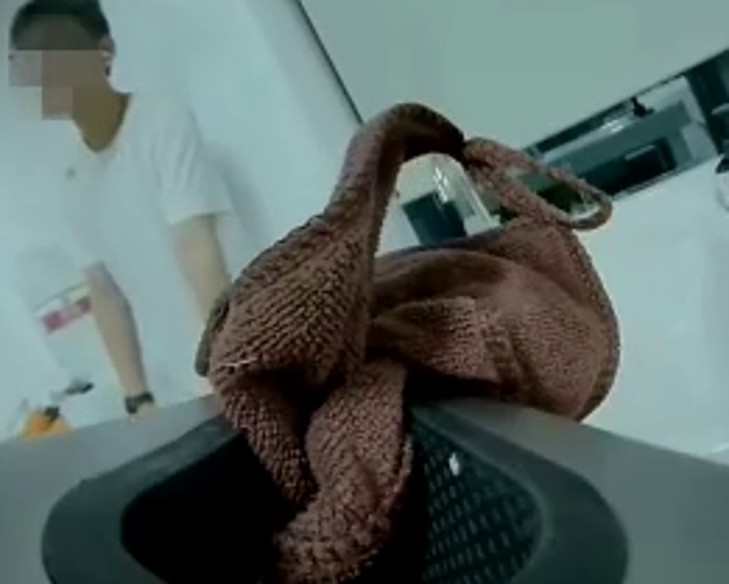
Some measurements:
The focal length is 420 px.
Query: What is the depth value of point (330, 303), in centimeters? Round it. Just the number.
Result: 9
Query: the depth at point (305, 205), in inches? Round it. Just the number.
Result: 34
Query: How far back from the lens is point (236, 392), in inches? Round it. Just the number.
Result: 3
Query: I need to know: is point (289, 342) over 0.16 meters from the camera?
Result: Nope
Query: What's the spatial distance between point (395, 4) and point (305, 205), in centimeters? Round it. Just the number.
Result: 49
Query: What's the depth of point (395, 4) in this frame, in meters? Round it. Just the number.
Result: 0.77
